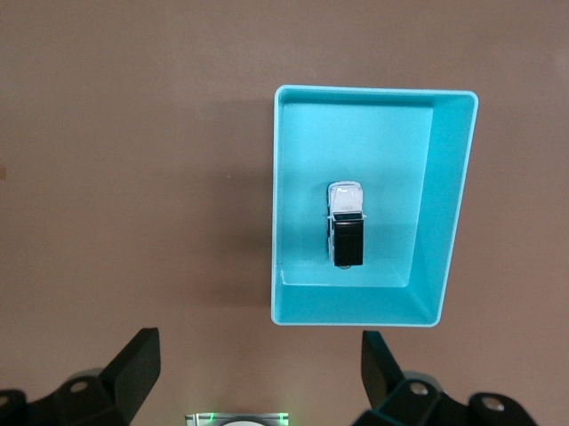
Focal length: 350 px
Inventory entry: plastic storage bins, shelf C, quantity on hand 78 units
What distance separates the jeep seen at (345, 224) from the camera? Use centimeters. Leave out the unit. -> 49.0
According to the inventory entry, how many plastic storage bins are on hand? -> 78 units
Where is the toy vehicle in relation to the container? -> Inside the container
Check whether point (475, 327) lies at a greater depth than point (202, 110). (Y/N) -> Y
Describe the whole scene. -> A light blue rectangular bin sits on a plain brown surface, with a small white and black toy vehicle inside it. Two black gripper fingers reach in from the bottom corners, and part of a device with green lights shows at the bottom edge.
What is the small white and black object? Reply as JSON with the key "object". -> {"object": "toy vehicle"}
For this image, determine the depth of the bin seen at (449, 214). Use centimeters. Leave out the unit. -> 45.5
